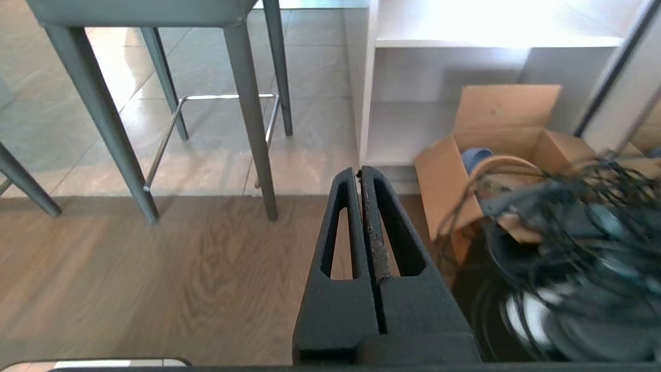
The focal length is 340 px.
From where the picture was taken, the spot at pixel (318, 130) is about 52 in away.
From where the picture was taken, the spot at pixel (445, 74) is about 45 in away.
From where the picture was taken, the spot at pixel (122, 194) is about 42 in away.
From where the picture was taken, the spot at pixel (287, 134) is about 51 in away.
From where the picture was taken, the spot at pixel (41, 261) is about 35 in away.
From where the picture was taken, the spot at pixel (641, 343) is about 17 in away.
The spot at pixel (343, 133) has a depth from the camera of 51 in.
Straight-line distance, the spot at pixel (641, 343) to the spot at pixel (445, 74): 37 in.
